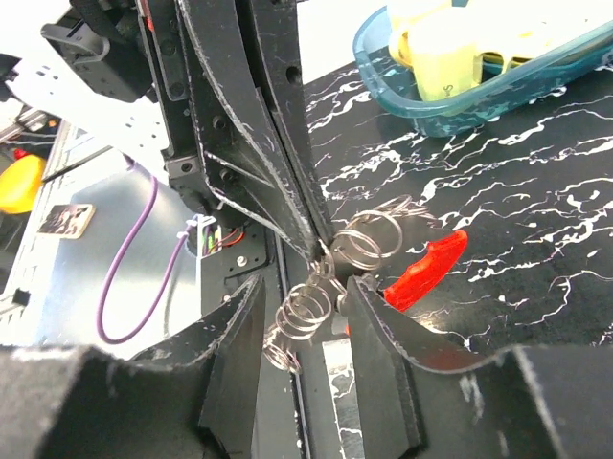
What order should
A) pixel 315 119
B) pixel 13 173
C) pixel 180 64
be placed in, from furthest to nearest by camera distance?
pixel 13 173
pixel 315 119
pixel 180 64

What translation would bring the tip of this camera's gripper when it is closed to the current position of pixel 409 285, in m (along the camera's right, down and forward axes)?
(0.055, 0.008, 0.051)

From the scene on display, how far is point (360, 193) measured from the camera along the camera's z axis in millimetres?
510

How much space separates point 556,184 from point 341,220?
250 mm

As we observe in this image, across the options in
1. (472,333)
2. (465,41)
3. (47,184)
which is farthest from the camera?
(47,184)

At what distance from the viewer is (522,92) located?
0.453 m

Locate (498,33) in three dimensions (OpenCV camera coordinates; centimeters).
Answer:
(25.5, -27.1, 50.3)

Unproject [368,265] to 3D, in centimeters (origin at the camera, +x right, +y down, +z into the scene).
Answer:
(2.5, 1.4, 16.2)

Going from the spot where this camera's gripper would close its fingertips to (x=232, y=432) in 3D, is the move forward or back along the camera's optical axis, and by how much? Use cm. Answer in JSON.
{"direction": "back", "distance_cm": 6.9}

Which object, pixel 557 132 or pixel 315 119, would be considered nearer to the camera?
pixel 557 132

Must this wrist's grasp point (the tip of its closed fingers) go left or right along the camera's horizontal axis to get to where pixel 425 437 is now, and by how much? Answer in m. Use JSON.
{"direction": "right", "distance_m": 0.021}

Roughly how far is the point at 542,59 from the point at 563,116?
3.45 inches

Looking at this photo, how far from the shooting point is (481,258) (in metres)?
0.404

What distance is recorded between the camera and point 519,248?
39.3 cm

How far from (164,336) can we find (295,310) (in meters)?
0.400

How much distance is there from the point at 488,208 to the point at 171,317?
439mm

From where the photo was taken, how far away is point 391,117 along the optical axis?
55.6 cm

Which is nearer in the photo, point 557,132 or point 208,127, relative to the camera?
point 208,127

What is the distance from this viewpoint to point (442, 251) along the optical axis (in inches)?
7.30

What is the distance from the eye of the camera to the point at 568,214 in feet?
1.281

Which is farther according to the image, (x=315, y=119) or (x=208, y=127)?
(x=315, y=119)

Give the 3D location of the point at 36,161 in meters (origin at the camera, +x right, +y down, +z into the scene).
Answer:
(-1.506, -0.400, 2.043)

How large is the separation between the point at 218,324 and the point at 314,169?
3.57 inches

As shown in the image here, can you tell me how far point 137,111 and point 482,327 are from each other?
0.442 m

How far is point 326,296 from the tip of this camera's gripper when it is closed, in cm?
2.8

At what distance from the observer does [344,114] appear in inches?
23.56

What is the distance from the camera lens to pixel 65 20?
0.242 metres
